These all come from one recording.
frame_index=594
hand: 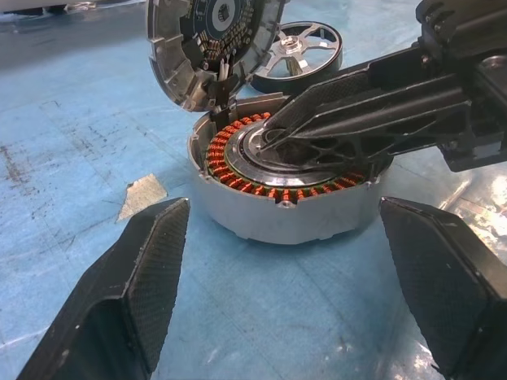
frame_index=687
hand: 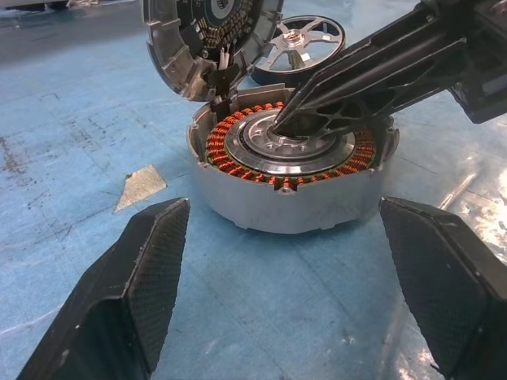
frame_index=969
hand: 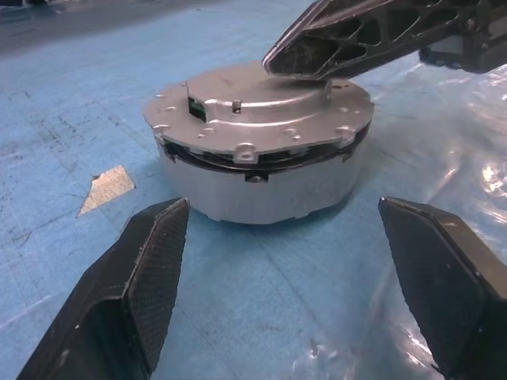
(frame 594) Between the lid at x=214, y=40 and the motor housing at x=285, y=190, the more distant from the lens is the lid.
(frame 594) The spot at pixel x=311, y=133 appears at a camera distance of 119mm.
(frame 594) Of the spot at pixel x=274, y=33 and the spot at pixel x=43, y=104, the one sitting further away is the spot at pixel x=43, y=104.
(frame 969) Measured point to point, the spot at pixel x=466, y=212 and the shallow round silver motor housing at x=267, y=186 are 94mm apart.
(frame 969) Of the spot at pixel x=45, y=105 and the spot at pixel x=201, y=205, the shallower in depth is the spot at pixel x=201, y=205.
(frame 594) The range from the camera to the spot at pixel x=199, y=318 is 115mm.
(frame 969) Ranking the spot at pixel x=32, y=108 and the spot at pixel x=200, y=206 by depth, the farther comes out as the spot at pixel x=32, y=108.
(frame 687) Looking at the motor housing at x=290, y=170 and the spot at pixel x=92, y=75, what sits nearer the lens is the motor housing at x=290, y=170.
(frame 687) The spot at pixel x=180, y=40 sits 129mm from the camera.
